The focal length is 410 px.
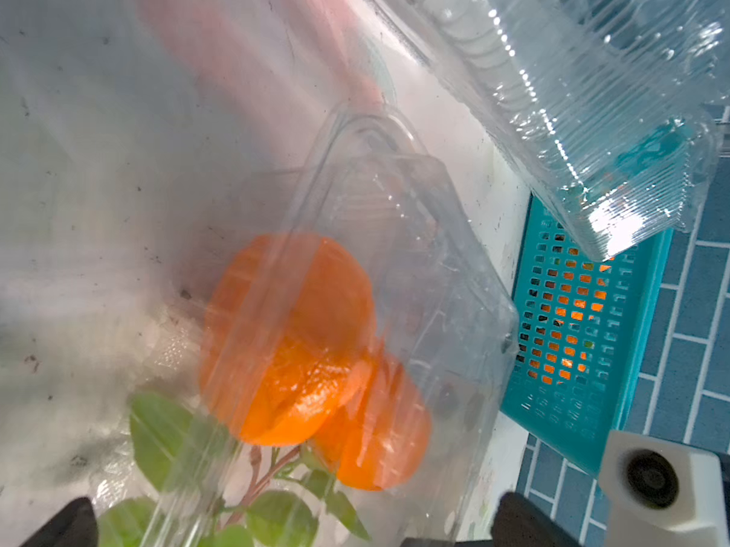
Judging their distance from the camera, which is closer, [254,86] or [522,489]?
[254,86]

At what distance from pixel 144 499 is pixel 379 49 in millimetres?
198

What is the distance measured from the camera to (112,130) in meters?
0.10

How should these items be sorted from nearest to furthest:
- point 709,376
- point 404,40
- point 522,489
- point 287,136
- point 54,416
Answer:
point 54,416
point 287,136
point 404,40
point 709,376
point 522,489

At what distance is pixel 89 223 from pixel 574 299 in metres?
0.41

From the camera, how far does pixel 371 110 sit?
0.20 m

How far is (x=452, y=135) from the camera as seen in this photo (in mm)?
277

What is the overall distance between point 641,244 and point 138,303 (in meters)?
0.39

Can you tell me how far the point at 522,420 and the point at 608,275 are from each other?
0.16 m

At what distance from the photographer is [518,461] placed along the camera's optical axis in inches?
25.98

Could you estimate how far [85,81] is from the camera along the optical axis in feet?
0.31

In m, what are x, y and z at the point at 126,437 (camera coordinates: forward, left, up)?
(0.121, 0.078, -0.050)

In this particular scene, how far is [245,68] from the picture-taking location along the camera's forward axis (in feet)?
0.44

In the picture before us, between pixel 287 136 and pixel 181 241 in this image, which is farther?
pixel 287 136

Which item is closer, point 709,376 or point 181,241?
point 181,241

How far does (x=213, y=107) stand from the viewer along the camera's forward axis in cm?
12.7

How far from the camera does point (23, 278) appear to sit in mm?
90

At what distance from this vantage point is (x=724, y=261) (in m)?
0.65

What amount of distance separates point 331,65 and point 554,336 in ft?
1.15

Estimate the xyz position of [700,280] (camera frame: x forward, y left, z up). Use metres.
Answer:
(0.664, -0.462, -0.008)

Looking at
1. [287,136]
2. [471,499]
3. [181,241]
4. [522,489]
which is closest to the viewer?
[181,241]

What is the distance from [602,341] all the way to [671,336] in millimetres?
358

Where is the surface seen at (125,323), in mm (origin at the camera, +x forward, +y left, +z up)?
(115, 74, -15)
